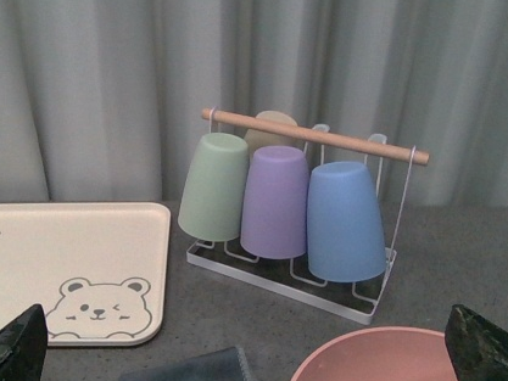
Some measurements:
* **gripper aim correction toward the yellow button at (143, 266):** can't see any yellow button
